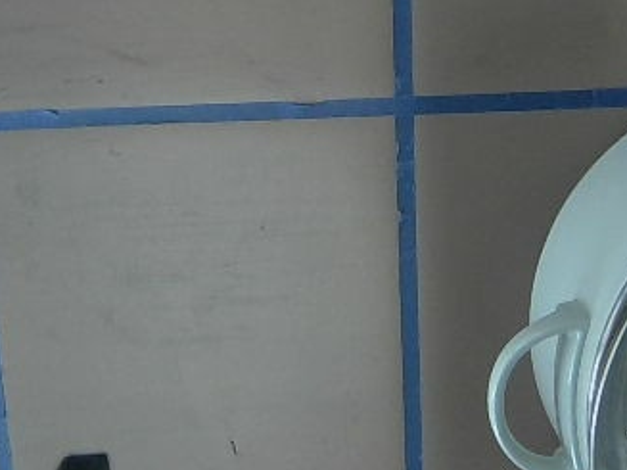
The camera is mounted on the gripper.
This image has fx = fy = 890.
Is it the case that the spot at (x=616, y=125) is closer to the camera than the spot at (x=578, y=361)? No
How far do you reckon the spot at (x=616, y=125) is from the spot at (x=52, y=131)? 11.8 inches
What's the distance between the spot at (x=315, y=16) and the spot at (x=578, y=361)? 8.4 inches
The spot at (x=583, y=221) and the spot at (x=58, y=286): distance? 11.3 inches
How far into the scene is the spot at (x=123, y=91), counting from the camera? 18.6 inches
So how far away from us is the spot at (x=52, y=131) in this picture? 18.9 inches
